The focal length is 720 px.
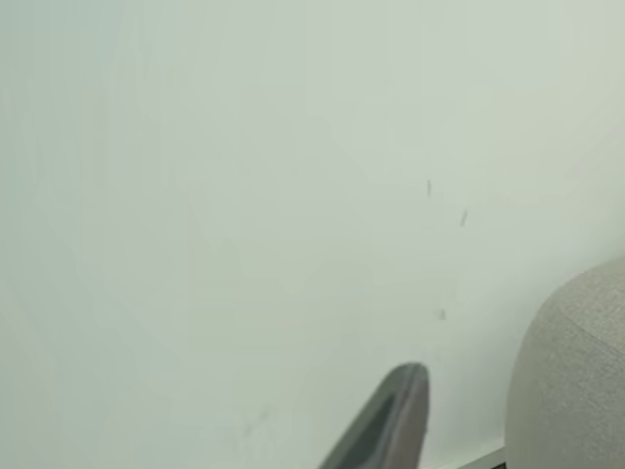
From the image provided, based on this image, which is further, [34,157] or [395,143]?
[395,143]

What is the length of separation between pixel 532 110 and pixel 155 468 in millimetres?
452

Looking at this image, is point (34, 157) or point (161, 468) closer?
point (34, 157)

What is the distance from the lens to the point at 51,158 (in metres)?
0.536

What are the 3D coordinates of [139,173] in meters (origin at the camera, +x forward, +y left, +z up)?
(0.557, 0.110, 0.039)

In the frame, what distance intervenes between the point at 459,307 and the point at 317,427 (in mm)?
176

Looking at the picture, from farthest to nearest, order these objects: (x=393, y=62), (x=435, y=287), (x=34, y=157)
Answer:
1. (x=435, y=287)
2. (x=393, y=62)
3. (x=34, y=157)

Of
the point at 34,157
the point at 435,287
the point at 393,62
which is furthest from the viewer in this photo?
the point at 435,287

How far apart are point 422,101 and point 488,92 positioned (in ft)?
0.220

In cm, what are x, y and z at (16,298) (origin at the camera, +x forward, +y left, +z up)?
(54.9, 18.8, -4.6)

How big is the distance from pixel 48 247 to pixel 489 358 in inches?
15.89

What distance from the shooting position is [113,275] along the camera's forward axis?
568mm

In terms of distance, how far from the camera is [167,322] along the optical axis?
0.591 meters

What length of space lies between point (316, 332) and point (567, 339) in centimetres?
22.3

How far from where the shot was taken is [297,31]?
1.860 ft

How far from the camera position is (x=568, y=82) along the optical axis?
2.168ft

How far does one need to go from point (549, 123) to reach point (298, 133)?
0.244m

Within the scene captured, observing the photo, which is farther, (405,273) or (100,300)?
(405,273)

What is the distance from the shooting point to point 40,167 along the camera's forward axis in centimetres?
53.4

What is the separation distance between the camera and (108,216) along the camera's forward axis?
0.556 m

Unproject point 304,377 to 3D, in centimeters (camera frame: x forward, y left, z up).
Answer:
(64.5, 0.7, -12.4)

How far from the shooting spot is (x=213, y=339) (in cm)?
60.7

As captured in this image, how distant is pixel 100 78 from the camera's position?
533 mm
